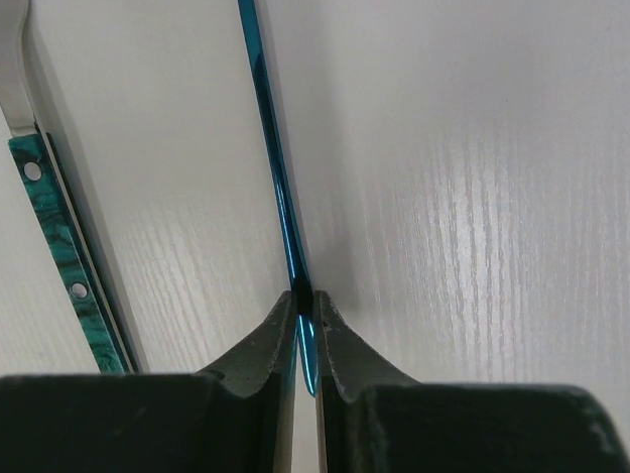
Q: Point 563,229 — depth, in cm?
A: Around 13.2 cm.
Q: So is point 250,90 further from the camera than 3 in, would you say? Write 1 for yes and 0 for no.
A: 1
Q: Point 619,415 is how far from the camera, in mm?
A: Around 149 mm.
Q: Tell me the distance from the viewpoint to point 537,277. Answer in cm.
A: Around 13.8 cm.
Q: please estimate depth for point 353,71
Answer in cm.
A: Around 12.5 cm.
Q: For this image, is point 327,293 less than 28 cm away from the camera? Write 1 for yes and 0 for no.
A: 1
